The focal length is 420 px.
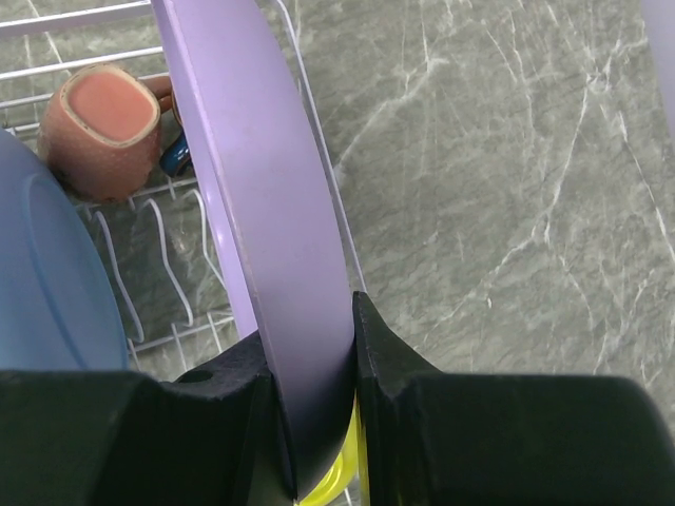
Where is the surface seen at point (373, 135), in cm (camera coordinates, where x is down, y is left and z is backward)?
(-10.2, -2.5, -36.5)

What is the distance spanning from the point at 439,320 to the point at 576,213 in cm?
18.1

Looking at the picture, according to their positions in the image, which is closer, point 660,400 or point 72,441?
point 72,441

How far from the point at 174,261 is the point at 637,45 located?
1.657 ft

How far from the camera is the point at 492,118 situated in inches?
15.41

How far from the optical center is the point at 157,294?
0.33m

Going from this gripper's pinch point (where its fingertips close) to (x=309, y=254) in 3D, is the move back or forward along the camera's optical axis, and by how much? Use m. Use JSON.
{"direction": "back", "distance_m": 0.066}

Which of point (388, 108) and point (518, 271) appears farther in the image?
point (518, 271)

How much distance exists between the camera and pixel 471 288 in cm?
38.8

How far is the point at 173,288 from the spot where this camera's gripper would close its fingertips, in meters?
0.22

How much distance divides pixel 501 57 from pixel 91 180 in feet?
1.20

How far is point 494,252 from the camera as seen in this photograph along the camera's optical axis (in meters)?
0.39

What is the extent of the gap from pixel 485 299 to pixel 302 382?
34.9cm

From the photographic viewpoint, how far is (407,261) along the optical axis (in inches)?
14.71

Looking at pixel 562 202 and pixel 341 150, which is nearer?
pixel 341 150

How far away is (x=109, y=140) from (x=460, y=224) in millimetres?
287

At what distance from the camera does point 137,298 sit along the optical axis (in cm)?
32.3

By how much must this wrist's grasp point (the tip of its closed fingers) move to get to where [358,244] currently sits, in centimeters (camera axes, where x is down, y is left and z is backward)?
(-2.5, -1.6, -21.4)

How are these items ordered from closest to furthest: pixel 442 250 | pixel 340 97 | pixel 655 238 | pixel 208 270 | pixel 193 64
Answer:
pixel 193 64, pixel 208 270, pixel 340 97, pixel 442 250, pixel 655 238

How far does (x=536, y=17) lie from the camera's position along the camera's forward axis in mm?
402

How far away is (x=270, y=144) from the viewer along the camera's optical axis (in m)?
0.08

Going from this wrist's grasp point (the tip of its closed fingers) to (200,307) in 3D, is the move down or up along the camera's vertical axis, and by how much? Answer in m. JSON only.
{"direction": "down", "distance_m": 0.027}

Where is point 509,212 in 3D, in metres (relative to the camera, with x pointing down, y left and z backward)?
(-0.037, -0.157, -0.397)

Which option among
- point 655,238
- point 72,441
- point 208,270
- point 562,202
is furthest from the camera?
point 655,238

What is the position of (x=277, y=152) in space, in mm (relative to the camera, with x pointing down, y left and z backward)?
(-19, 13, -79)

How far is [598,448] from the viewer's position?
31 mm

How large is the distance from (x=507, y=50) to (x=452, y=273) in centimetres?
22.1
